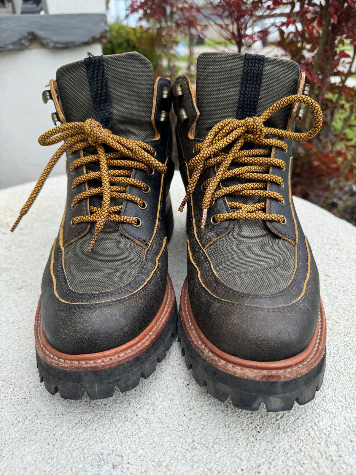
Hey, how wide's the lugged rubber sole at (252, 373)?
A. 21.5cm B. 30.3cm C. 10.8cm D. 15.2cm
C
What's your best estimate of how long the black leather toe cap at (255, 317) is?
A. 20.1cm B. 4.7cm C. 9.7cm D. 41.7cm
C
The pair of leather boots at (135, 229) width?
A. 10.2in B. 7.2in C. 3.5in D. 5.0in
A
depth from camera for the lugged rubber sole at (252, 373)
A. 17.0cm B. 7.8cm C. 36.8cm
C
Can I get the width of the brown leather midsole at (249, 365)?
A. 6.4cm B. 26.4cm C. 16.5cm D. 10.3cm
D
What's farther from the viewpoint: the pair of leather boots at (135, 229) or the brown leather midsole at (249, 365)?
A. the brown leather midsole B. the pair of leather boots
B
